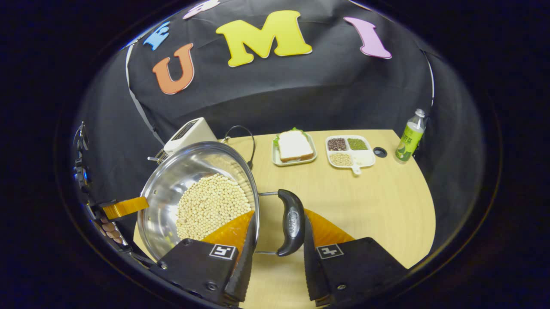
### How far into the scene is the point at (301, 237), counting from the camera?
approximately 98 millimetres

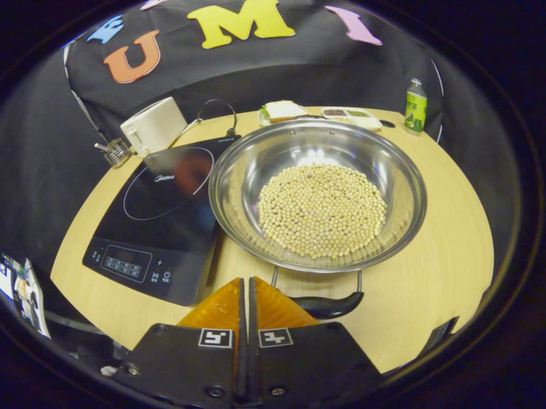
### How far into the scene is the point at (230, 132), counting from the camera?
approximately 453 millimetres

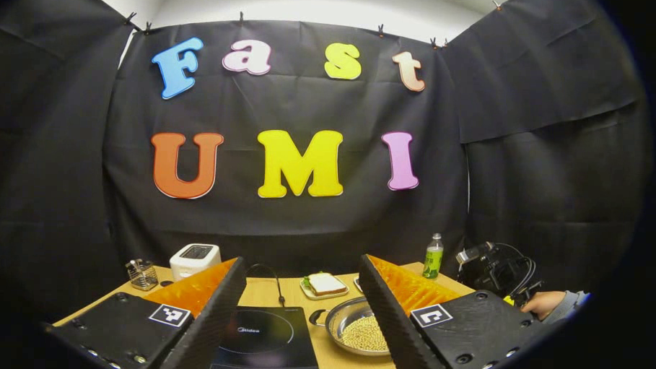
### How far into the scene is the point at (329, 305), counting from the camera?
approximately 573 millimetres

